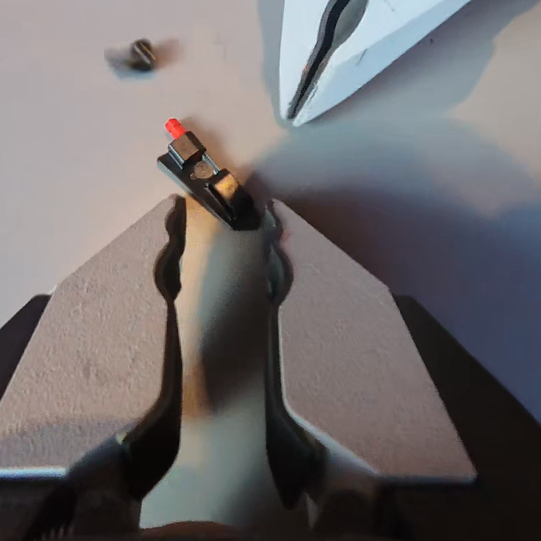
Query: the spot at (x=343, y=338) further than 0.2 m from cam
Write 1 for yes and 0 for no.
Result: 0
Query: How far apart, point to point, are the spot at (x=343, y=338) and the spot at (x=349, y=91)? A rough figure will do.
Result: roughly 0.10 m
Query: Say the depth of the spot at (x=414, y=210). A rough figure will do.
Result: roughly 0.17 m
